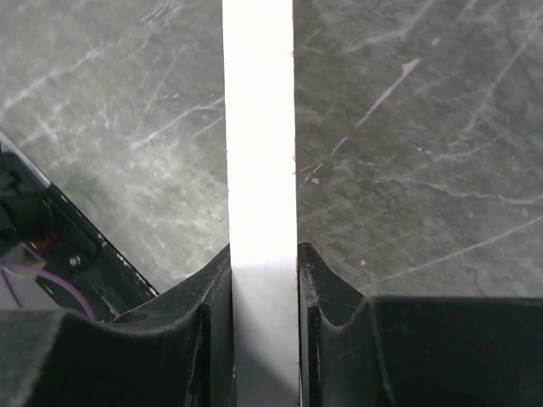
<question>which is deeper the spot at pixel (2, 275) or the spot at pixel (223, 119)</question>
<answer>The spot at pixel (2, 275)</answer>
<question>In this picture, how far from the camera is the spot at pixel (189, 326)?</question>
<answer>6.8 cm</answer>
<question>What's the range from the camera to the spot at pixel (181, 226)?</question>
<answer>48.2 cm</answer>
<question>Could you estimate how far the spot at pixel (367, 286) is from the camera?</question>
<answer>43.4 cm</answer>
